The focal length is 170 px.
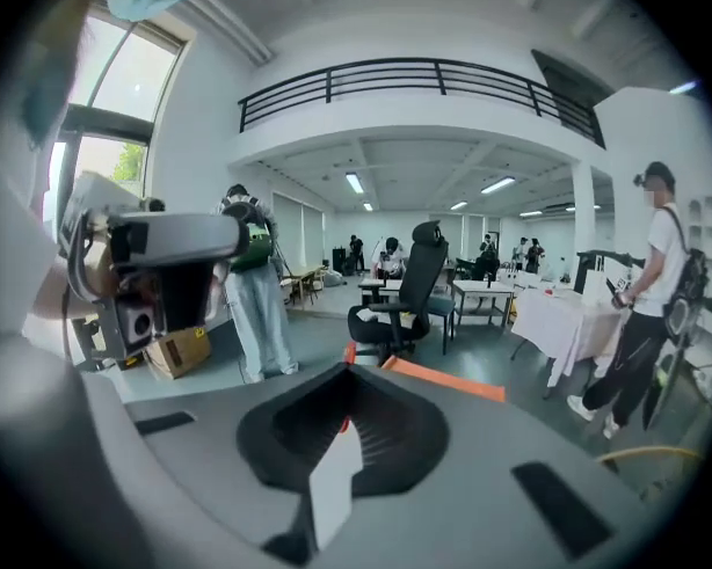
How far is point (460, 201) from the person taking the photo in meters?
4.51

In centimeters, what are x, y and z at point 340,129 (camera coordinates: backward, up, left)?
(-157.6, 175.4, 17.2)

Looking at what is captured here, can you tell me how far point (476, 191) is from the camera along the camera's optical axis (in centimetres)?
378.2

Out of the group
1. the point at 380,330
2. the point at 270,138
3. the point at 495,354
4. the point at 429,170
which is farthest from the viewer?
the point at 429,170

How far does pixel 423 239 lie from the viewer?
1.14 meters

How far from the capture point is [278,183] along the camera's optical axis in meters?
3.25

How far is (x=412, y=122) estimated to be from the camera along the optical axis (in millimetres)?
1415

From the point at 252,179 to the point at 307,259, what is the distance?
3109mm

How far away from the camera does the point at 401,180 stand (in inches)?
144.03

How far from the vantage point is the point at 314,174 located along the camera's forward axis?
3.35 m

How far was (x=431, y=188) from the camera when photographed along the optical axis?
3993 millimetres

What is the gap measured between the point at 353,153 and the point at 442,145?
143.3 cm

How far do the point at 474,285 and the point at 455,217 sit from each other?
4001mm

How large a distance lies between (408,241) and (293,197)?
11.906 ft

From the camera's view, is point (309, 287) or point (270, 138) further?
point (309, 287)

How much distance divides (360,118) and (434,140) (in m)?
1.22

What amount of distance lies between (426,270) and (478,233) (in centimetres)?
531.5

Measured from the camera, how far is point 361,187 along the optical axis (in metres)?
3.49

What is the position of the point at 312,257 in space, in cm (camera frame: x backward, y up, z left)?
(-576.6, 89.9, 147.0)

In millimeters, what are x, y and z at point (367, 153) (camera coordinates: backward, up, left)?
(-2521, 2201, -191)

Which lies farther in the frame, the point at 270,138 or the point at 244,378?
the point at 270,138

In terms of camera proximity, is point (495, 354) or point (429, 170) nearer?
point (495, 354)

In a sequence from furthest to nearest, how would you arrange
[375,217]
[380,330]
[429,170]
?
[375,217] → [429,170] → [380,330]
